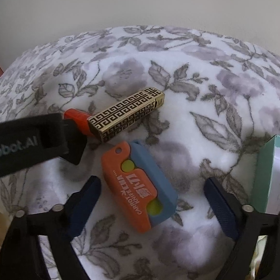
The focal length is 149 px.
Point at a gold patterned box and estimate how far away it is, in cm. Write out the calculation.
Location: (127, 114)
Opposite edges: (120, 100), (132, 124)
Size in the image = √((132 - 120)² + (124 - 100)²) = 27 px
True size ≈ 2.4 cm
Depth = focal length × true size / size in the image = 149 × 2.4 / 27 = 13.2 cm
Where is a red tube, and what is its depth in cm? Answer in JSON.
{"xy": [78, 118], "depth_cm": 13.5}
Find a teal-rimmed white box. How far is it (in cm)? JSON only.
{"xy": [267, 171], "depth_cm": 8.8}
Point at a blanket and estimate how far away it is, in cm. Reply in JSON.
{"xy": [221, 102], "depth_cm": 15.1}
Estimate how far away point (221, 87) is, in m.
0.160
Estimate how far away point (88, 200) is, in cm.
8.5
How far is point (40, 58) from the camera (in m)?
0.300
